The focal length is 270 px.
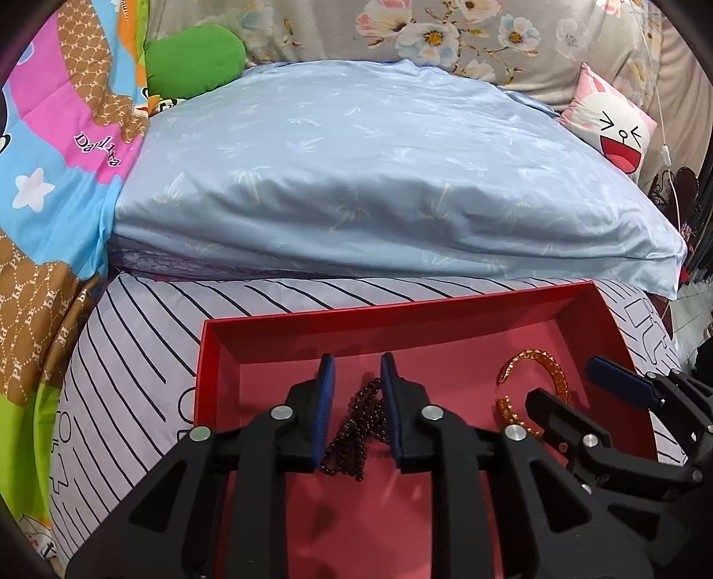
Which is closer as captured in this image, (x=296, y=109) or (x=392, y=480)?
(x=392, y=480)

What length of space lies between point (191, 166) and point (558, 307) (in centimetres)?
36.3

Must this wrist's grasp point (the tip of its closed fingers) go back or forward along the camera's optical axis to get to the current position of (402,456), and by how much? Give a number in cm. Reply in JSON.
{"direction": "back", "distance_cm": 6.8}

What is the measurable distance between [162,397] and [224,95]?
0.630 metres

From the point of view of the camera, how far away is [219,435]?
6.8cm

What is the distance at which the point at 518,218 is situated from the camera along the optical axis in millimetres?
248

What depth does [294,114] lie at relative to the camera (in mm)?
331

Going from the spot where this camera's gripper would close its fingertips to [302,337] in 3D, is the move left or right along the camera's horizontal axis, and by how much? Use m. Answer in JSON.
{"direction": "left", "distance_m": 0.028}

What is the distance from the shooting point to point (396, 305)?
0.132m

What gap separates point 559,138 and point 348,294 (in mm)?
720

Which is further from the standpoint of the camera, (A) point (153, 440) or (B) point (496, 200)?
(B) point (496, 200)

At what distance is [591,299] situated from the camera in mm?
147

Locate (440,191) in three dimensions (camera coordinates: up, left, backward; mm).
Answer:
(90, -77, -233)

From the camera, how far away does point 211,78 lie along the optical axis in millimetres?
514

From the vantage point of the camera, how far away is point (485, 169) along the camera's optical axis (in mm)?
261

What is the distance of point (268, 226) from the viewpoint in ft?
0.802

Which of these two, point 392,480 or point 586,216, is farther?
point 586,216

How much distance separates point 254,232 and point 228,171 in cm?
6.6

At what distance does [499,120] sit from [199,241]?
0.580 m

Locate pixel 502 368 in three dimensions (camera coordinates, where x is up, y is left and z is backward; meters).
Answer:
(-0.051, -0.095, -0.155)

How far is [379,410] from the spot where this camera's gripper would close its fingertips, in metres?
0.034

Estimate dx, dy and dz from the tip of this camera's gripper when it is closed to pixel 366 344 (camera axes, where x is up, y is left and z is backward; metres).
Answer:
(0.004, -0.006, -0.022)

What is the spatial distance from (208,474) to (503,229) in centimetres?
30.7

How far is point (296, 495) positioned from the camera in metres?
0.108

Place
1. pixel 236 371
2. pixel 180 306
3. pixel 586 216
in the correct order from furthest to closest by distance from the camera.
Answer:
pixel 586 216, pixel 180 306, pixel 236 371

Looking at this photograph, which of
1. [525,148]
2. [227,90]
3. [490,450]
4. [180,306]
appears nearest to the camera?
[490,450]

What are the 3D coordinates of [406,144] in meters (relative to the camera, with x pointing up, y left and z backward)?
(0.165, -0.056, -0.277)
